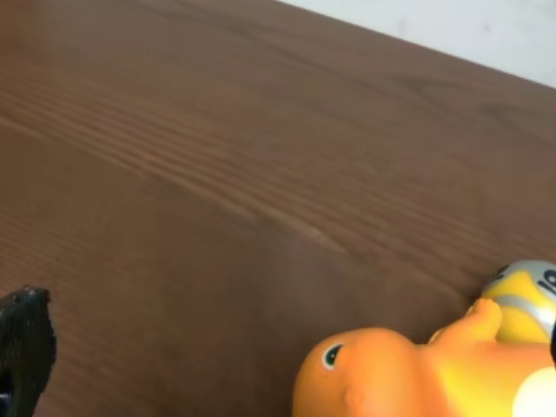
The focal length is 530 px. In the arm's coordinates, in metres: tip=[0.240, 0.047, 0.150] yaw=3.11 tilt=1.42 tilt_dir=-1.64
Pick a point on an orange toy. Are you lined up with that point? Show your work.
Orange toy: at (377, 379)
Spot straight below the gripper: below the picture
Gap right in the picture ~ 0.052 m
Gap up in the picture ~ 0.049 m
Picture right, in the arm's axes = (cos(yaw), sin(yaw)) = (cos(3.11), sin(3.11)) = (-1.000, 0.032)
Picture up, in the arm's axes = (-sin(yaw), cos(yaw)) = (-0.032, -1.000)
Move = gap right * picture right + gap up * picture up = 0.052 * (-1.000, 0.032) + 0.049 * (-0.032, -1.000) = (-0.054, -0.047) m
Target = tip + move = (0.240, 0.047) + (-0.054, -0.047) = (0.186, 0.000) m
Distance to move = sqrt((-0.054)**2 + (-0.047)**2) = 0.072 m
Lined up (within 0.02 m)? 0.072 >= 0.02, so no
